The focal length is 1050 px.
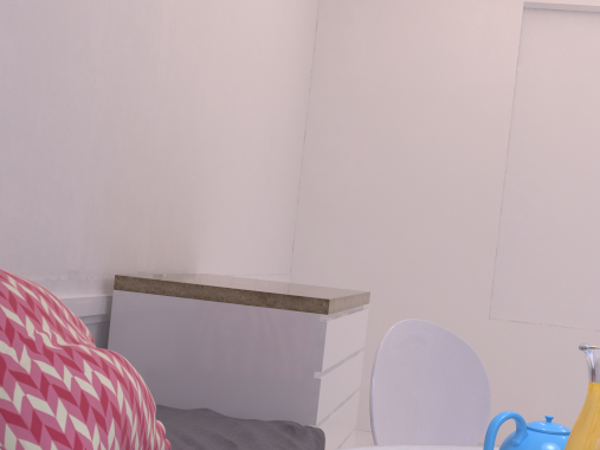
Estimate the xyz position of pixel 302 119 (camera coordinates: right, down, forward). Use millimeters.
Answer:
(13, -598, 5993)

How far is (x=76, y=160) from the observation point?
9.45 ft

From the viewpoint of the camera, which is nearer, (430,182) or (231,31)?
(231,31)

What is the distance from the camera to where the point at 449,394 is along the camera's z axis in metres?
2.48

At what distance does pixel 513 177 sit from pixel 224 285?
3.24m

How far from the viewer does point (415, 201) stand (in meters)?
5.98

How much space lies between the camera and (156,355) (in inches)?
122

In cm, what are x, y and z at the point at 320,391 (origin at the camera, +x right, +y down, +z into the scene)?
(6, 48, 301)

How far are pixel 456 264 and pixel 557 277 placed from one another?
1.93 feet

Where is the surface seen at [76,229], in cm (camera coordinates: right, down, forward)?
(-62, 1, 292)

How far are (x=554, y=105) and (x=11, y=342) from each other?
466 centimetres

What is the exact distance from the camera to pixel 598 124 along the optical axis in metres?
5.95

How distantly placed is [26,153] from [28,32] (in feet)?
0.95

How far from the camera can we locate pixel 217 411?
3.06m

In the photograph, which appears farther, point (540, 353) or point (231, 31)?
point (540, 353)

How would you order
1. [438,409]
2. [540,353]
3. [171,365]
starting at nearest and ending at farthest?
[438,409] → [171,365] → [540,353]

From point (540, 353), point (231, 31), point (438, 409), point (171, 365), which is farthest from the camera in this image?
point (540, 353)

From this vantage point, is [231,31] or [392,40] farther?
[392,40]

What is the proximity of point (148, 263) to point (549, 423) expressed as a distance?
7.40ft

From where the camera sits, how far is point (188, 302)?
3.09 m

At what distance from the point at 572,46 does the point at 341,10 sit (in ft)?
4.34

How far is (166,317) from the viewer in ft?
10.2

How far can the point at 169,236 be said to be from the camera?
3770 mm
